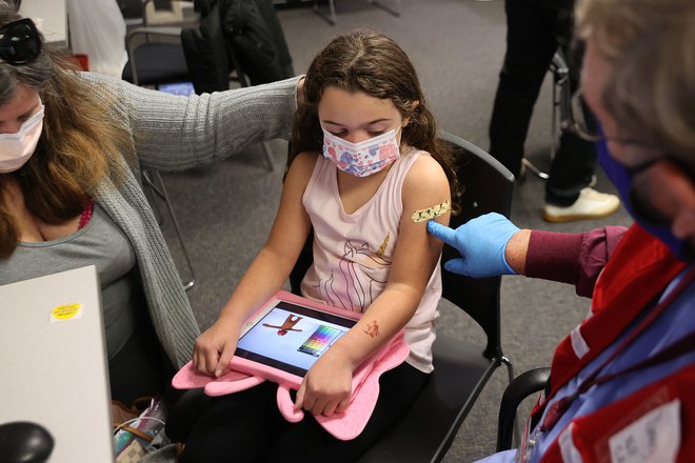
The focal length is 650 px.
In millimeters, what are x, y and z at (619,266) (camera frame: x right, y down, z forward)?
(353, 46, 849)

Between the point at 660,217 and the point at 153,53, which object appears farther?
the point at 153,53

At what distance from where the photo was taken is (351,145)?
1.17 m

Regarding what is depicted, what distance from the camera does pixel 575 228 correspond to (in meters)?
2.47

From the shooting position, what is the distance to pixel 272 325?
1242 mm

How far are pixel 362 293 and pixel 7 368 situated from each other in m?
0.62

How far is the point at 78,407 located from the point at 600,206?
6.98 ft

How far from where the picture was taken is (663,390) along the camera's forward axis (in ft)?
2.13

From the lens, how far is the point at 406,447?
117cm

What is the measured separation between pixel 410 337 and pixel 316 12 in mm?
3992

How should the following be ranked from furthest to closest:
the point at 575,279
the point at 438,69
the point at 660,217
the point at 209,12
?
1. the point at 438,69
2. the point at 209,12
3. the point at 575,279
4. the point at 660,217

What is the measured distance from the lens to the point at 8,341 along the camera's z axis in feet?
3.30

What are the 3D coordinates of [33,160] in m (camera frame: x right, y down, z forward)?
(-0.61, -0.14, 1.26)

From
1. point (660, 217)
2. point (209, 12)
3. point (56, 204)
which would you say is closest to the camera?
point (660, 217)

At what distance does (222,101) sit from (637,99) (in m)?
1.01

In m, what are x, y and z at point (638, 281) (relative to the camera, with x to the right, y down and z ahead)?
(0.34, 0.06, 0.77)

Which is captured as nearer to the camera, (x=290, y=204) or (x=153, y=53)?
(x=290, y=204)

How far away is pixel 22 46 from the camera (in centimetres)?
112

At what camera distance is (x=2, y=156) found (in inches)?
45.6

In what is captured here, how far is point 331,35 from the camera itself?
4.44m

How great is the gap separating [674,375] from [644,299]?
0.44 feet

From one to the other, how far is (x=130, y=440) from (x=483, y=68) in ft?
10.0

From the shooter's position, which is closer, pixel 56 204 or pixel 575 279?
pixel 575 279
